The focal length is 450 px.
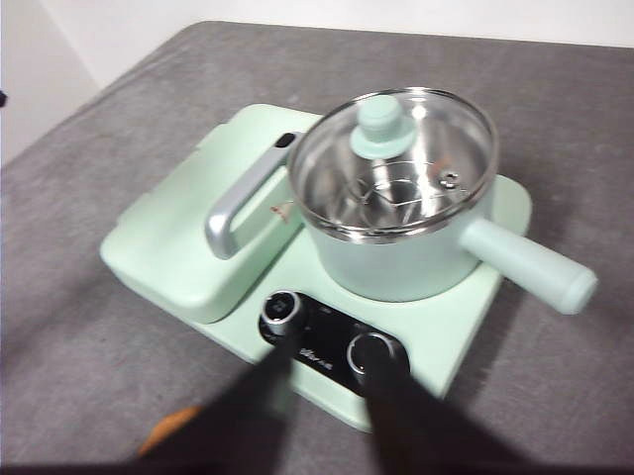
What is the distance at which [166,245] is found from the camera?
0.417 metres

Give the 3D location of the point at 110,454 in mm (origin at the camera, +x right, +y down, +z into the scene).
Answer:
(-189, 193, 396)

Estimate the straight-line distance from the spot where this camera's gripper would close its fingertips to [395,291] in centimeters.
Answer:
22.8

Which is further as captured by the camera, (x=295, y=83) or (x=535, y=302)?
(x=295, y=83)

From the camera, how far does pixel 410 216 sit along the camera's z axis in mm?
314

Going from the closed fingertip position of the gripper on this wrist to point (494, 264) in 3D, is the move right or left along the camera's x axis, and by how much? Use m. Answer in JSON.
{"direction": "right", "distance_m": 0.113}

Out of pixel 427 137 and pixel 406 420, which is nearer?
pixel 406 420

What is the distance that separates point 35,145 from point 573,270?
2.853ft

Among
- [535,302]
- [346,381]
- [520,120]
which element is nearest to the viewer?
[346,381]

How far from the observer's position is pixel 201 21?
0.988 meters

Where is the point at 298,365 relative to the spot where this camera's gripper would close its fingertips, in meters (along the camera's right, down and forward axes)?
(-0.021, 0.071, 0.223)

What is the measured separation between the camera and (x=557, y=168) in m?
0.477

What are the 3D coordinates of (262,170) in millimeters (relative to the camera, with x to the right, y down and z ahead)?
(-56, -58, 398)

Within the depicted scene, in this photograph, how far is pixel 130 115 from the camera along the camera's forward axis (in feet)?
2.586

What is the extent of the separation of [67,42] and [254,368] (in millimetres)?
1507

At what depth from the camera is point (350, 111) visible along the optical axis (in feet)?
1.191

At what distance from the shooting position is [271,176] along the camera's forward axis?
0.410 meters

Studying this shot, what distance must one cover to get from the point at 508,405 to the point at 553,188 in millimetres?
234

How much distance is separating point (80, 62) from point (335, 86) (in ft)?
3.176

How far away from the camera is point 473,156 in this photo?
12.22 inches

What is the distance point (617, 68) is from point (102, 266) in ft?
2.241

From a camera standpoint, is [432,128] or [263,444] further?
[432,128]

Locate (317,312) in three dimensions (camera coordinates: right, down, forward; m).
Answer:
(-0.006, 0.063, 0.370)

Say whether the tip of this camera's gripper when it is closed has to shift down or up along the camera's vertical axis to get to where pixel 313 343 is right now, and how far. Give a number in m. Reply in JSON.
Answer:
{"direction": "down", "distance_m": 0.056}

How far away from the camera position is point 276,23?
2.906 feet

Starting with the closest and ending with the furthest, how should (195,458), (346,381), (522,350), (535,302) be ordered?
(195,458), (346,381), (522,350), (535,302)

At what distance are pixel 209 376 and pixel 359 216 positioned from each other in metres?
0.218
